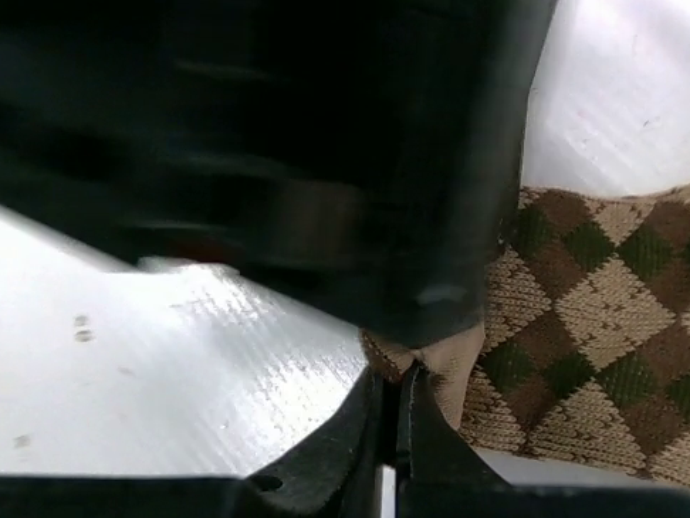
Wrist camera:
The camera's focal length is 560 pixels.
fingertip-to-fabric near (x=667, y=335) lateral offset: Right by 6.9 cm.
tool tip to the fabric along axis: 0.5 cm.
